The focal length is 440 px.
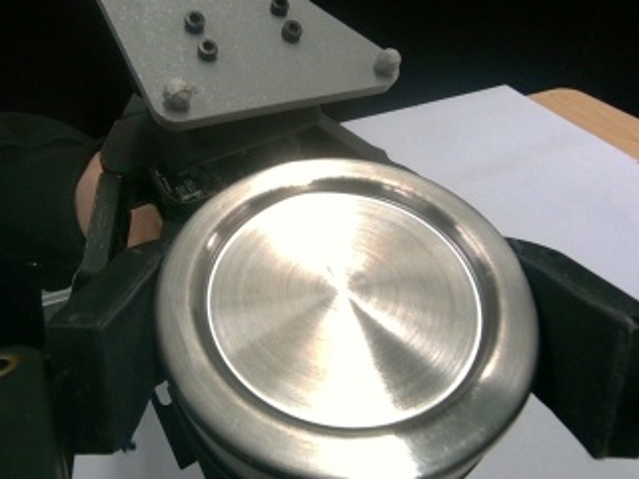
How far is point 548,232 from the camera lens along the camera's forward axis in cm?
35.4

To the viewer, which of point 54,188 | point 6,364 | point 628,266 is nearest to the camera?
point 6,364

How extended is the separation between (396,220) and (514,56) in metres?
1.066

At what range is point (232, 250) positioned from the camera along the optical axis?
0.079 metres

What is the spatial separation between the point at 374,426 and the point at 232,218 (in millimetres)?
44

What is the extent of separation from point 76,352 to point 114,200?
0.078m

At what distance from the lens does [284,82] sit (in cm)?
9.8

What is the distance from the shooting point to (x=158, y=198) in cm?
13.7

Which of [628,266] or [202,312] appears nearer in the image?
[202,312]

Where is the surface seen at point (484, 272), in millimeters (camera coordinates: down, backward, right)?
(6, -80, 29)

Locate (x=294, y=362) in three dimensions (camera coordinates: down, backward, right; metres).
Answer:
(0.020, -0.069, -0.004)

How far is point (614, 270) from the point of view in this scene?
321 mm

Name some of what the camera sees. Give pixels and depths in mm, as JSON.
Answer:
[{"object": "round brushed-metal lid", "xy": [346, 310], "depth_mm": 74}]

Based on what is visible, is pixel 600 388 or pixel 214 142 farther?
pixel 214 142

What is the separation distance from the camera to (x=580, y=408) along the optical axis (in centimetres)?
7.3

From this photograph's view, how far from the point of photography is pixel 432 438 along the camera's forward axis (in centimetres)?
6.3

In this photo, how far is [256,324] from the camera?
7.2 cm

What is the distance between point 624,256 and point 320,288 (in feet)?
1.107
